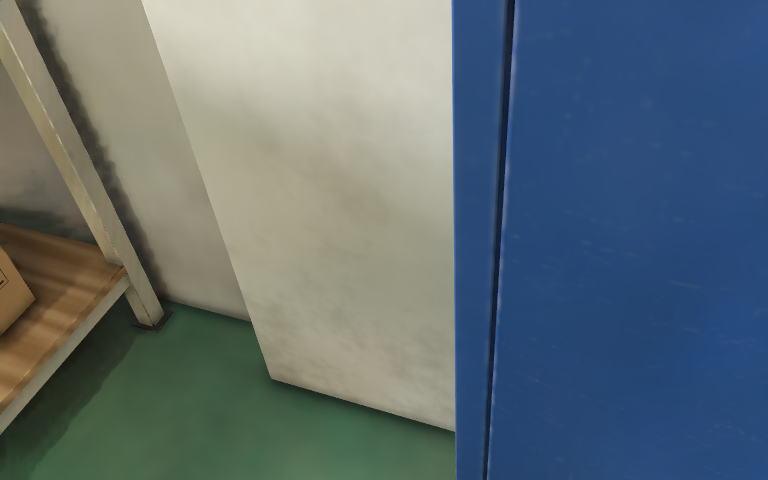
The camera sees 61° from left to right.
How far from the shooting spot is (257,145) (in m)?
0.838

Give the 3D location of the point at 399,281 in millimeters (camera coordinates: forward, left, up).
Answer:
(920, -22, -59)

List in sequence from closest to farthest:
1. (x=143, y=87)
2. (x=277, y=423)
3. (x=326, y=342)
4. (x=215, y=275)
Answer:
(x=143, y=87), (x=326, y=342), (x=277, y=423), (x=215, y=275)

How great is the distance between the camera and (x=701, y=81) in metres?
0.249

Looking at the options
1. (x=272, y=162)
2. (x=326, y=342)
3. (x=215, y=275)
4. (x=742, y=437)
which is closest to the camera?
(x=742, y=437)

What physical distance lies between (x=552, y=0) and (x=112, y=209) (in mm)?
1108

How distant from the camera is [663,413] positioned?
1.276ft

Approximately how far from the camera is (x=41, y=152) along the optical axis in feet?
4.051

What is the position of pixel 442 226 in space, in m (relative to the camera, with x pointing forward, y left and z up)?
(0.817, -0.074, 0.017)

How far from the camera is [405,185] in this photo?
79.2cm

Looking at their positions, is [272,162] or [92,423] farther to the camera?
[92,423]

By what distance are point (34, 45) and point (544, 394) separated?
3.055ft

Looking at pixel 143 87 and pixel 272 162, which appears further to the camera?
pixel 143 87

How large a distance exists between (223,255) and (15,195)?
0.505 m

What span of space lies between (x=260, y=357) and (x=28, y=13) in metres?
0.725

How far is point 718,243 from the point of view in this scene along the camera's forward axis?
0.295 meters

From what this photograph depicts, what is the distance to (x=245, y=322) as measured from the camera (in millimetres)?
1378

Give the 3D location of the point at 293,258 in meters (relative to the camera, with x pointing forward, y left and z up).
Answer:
(0.973, 0.136, -0.028)

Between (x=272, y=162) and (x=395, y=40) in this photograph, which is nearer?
(x=395, y=40)

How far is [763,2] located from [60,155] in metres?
1.093

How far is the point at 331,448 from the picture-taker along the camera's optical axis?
114.8cm

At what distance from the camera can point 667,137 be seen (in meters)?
0.269

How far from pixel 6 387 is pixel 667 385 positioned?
3.472ft
